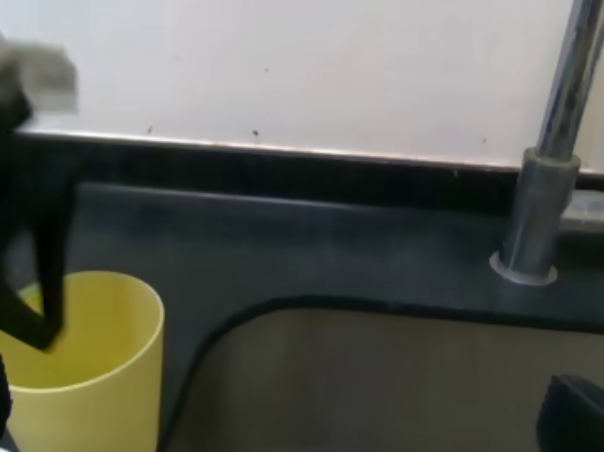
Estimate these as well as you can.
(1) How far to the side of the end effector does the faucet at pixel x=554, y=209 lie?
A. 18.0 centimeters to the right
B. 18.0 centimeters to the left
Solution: A. 18.0 centimeters to the right
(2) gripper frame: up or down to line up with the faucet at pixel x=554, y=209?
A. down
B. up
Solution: A. down
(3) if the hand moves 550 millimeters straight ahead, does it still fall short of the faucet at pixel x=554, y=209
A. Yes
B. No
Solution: B. No
